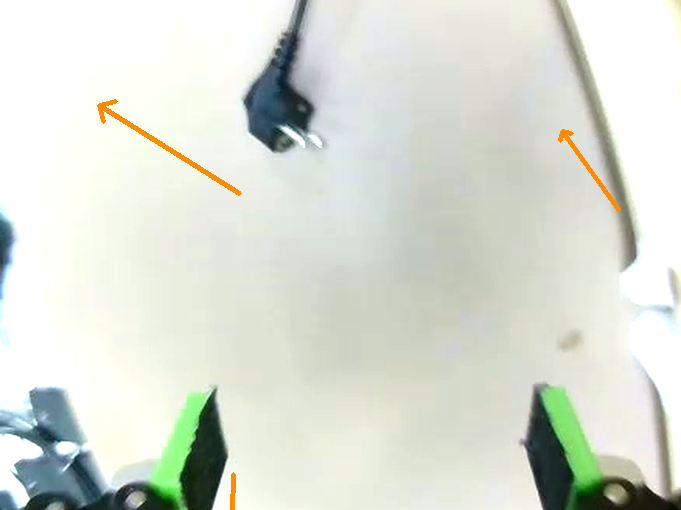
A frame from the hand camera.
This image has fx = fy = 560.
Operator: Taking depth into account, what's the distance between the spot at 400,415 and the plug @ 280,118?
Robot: Just about 19.8 cm.
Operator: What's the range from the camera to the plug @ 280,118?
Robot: About 31.1 cm from the camera.
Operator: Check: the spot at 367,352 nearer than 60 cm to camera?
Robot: yes
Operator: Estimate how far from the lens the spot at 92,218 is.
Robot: 36.5 cm.
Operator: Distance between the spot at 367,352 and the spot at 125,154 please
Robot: About 20.6 cm, straight-line.
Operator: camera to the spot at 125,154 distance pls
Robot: The spot at 125,154 sits about 35.6 cm away.
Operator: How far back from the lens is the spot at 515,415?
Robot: The camera is 33.9 cm from the spot at 515,415.
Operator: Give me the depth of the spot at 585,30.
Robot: Roughly 26.4 cm.
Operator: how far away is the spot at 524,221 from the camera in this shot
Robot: About 32.5 cm.
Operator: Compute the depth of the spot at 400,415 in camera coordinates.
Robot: Roughly 35.0 cm.
